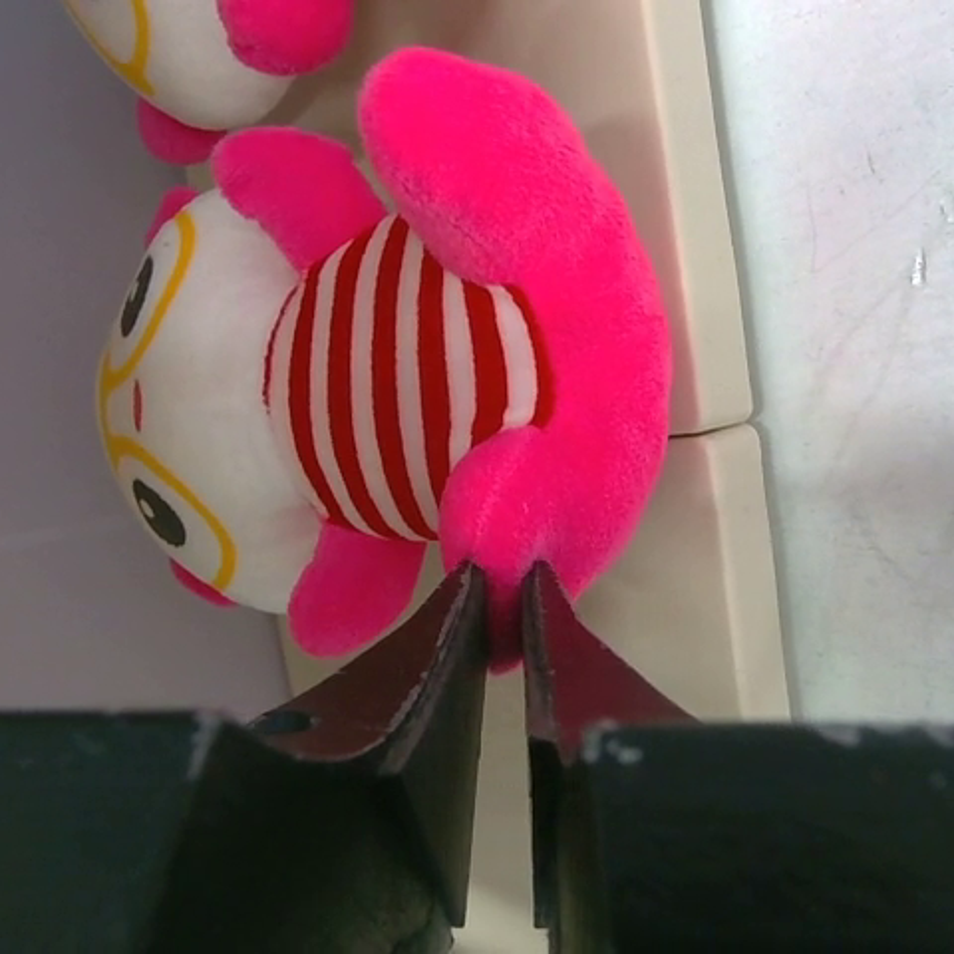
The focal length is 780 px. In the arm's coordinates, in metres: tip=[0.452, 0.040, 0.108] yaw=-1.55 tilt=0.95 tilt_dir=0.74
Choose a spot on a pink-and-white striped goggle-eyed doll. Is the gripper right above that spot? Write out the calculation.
Pink-and-white striped goggle-eyed doll: at (211, 64)
Where the gripper would land: (689, 514)
Gap right in the picture ≈ -0.121 m
Gap up in the picture ≈ 0.114 m
Picture right, in the arm's axes = (cos(yaw), sin(yaw)) = (cos(-1.55), sin(-1.55)) = (0.021, -1.000)
Picture up, in the arm's axes = (-sin(yaw), cos(yaw)) = (1.000, 0.021)
Move = gap right × picture right + gap up × picture up = -0.121 × (0.021, -1.000) + 0.114 × (1.000, 0.021) = (0.111, 0.123) m
New position = tip + move = (0.452, 0.040) + (0.111, 0.123) = (0.563, 0.163) m
Length of the move = √(0.111² + 0.123²) = 0.166 m
Lined up (within 0.02 m)? 0.166 ≥ 0.02, so no
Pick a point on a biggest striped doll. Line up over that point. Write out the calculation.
Biggest striped doll: at (344, 382)
Where the gripper would land: (689, 514)
Gap right in the picture ≈ -0.045 m
Gap up in the picture ≈ 0.034 m
Picture right, in the arm's axes = (cos(yaw), sin(yaw)) = (cos(-1.55), sin(-1.55)) = (0.021, -1.000)
Picture up, in the arm's axes = (-sin(yaw), cos(yaw)) = (1.000, 0.021)
Move = gap right × picture right + gap up × picture up = -0.045 × (0.021, -1.000) + 0.034 × (1.000, 0.021) = (0.033, 0.046) m
New position = tip + move = (0.452, 0.040) + (0.033, 0.046) = (0.485, 0.086) m
Length of the move = √(0.033² + 0.046²) = 0.057 m
Already lined up (within 0.02 m)? 0.057 ≥ 0.02, so no
